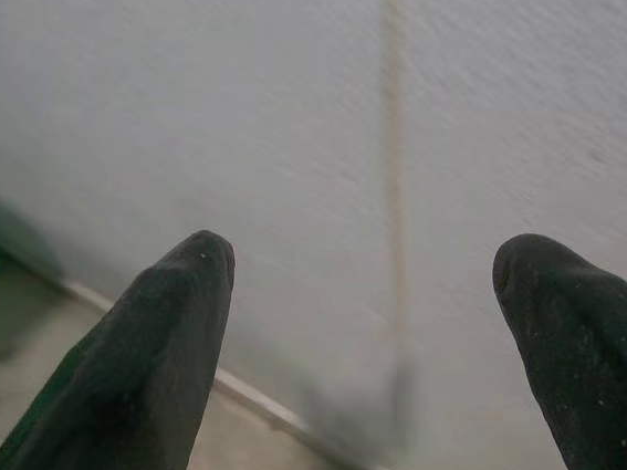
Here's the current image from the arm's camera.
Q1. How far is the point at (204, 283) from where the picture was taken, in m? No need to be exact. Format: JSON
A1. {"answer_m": 0.08}

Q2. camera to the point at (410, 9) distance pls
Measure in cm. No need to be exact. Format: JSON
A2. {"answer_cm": 16}

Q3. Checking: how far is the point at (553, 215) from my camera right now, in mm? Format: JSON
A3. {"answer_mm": 185}

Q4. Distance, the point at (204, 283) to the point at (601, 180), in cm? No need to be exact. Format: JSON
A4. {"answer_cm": 16}

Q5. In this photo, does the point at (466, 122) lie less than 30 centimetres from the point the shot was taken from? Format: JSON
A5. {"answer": true}

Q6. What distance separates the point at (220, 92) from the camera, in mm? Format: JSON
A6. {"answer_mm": 244}

